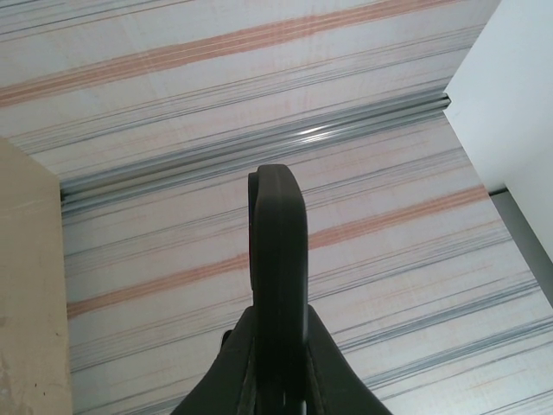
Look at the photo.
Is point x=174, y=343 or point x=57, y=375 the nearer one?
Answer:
Point x=57, y=375 is closer.
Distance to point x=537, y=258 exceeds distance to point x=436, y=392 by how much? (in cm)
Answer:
111.0 centimetres, approximately.
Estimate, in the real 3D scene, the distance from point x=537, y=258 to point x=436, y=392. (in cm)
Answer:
Best guess: 154.5 centimetres.
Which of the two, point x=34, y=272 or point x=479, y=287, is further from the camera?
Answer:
Point x=479, y=287, by depth.
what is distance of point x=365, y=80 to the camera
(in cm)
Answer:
That's 72.3 centimetres.
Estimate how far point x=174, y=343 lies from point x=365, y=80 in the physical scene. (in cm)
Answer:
Somewhere around 67.6 centimetres.
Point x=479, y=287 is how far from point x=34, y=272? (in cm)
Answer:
Just about 85.5 centimetres.
